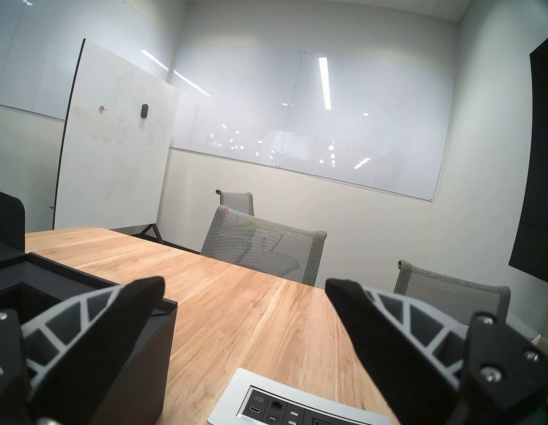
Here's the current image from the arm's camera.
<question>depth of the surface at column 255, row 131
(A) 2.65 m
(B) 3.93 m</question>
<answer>(A) 2.65 m</answer>
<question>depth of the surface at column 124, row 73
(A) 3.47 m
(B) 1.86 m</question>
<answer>(B) 1.86 m</answer>
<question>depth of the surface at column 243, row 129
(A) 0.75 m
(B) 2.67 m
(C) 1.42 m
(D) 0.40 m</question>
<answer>(B) 2.67 m</answer>
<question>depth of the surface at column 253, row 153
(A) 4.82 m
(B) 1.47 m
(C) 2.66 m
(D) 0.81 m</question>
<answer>(C) 2.66 m</answer>
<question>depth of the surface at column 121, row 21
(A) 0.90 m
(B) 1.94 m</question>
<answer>(B) 1.94 m</answer>
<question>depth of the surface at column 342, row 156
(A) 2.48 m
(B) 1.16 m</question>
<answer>(A) 2.48 m</answer>
